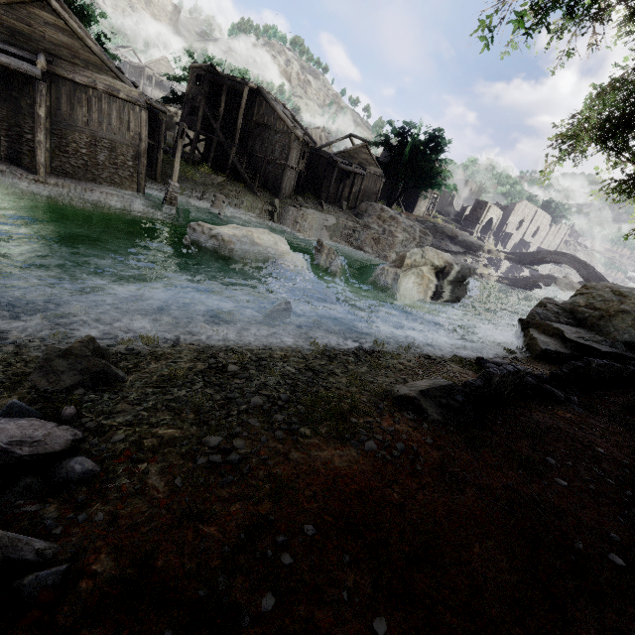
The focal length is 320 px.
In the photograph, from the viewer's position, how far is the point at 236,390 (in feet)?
18.8

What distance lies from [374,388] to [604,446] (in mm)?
4509

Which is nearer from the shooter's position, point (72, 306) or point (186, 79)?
point (72, 306)

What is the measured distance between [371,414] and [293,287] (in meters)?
11.7

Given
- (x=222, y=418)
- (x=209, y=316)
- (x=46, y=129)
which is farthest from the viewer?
(x=46, y=129)

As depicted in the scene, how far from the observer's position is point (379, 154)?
67188mm

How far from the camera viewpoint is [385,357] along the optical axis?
9.24 metres

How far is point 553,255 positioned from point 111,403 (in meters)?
62.4

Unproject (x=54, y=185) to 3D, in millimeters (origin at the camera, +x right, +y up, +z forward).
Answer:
(-14195, 7138, 17109)

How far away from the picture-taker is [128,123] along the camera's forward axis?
1980 centimetres

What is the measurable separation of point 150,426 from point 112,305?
6325mm

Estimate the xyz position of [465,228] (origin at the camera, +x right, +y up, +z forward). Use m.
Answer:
(27.61, 16.53, 59.09)

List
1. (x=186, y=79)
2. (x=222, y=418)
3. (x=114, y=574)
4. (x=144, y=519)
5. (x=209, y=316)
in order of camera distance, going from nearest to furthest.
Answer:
(x=114, y=574), (x=144, y=519), (x=222, y=418), (x=209, y=316), (x=186, y=79)

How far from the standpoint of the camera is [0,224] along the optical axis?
13.2 meters

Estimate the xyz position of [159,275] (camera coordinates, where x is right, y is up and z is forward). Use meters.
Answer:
(-6.44, 1.72, 12.91)

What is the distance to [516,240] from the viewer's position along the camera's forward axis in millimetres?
69875

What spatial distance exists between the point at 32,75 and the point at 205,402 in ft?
67.0

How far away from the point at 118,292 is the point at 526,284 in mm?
47868

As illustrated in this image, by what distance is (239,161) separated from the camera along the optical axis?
32.9 metres

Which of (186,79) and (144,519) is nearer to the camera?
(144,519)

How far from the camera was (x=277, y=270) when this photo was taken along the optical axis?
1716cm

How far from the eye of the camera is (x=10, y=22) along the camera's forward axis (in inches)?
614
